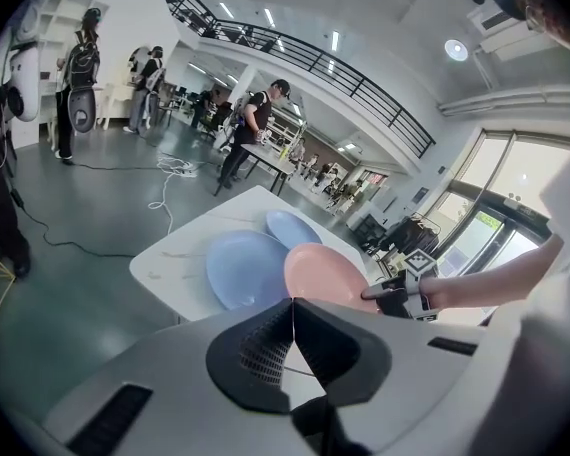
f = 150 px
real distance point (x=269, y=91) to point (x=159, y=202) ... 2.0 m
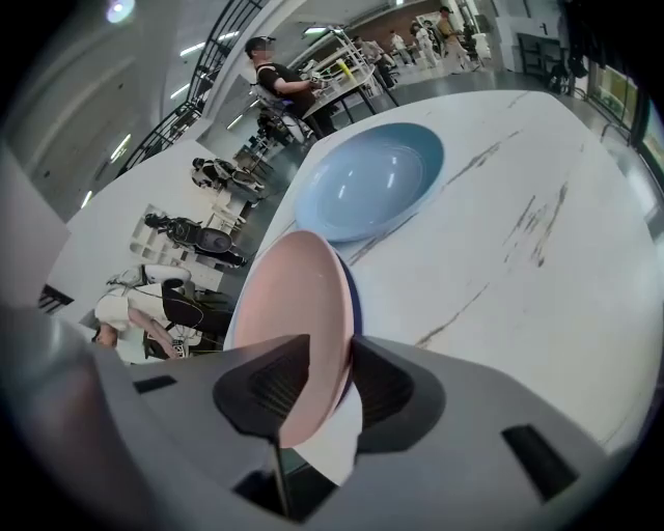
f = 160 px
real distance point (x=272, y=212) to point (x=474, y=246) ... 2.9 m
